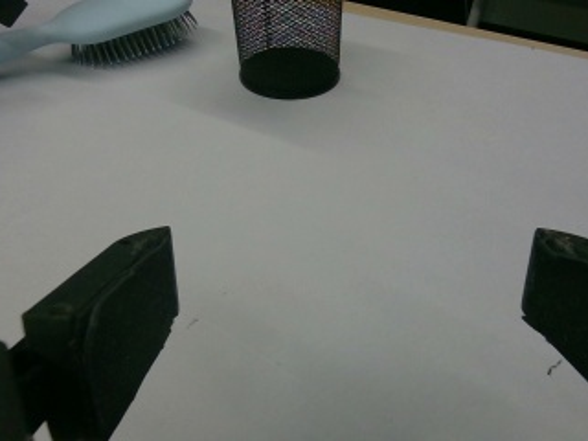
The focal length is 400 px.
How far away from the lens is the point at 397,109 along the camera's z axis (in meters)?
0.293

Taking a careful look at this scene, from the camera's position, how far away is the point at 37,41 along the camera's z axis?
325 mm

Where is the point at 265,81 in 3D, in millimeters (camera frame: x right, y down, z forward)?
(-21, -104, 300)

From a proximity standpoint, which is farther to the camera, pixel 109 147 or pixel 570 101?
pixel 570 101

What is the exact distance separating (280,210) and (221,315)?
0.069m

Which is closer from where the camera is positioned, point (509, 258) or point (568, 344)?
point (568, 344)

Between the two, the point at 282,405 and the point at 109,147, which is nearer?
the point at 282,405

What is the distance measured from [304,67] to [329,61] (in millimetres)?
23

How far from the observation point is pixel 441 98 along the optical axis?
30.4 centimetres

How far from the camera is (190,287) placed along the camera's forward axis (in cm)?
18.7

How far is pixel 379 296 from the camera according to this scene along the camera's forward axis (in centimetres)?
18.0

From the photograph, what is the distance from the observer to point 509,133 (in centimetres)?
27.0

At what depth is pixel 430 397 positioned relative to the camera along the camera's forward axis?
0.149m

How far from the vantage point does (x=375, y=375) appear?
15.5 centimetres

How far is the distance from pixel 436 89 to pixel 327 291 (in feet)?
0.699

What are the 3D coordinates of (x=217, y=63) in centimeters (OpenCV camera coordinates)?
(-6.6, -13.6, 34.9)

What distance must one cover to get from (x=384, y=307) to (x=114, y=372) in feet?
0.428
